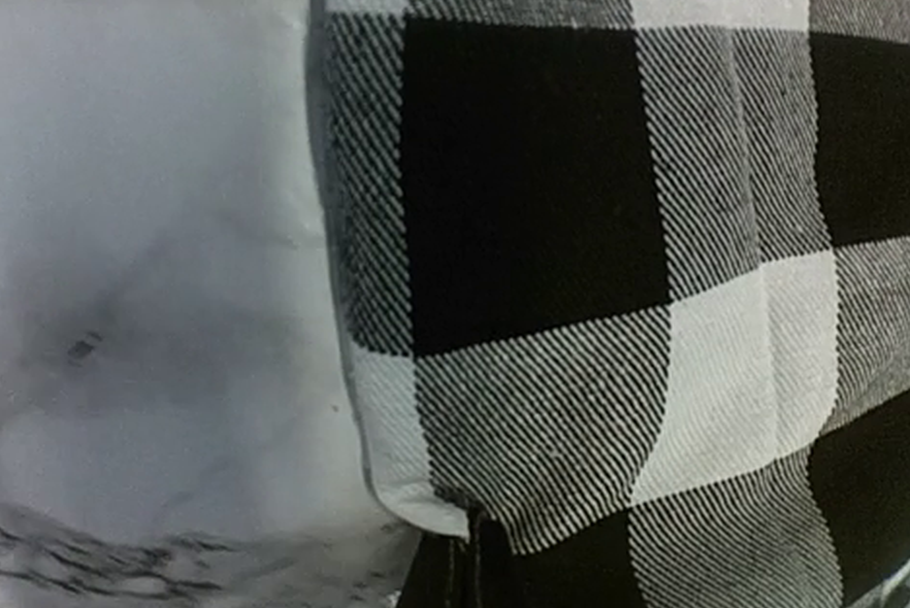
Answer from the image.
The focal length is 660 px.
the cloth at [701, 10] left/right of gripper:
Right
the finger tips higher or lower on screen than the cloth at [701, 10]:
Lower
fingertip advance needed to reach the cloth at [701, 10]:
3 cm
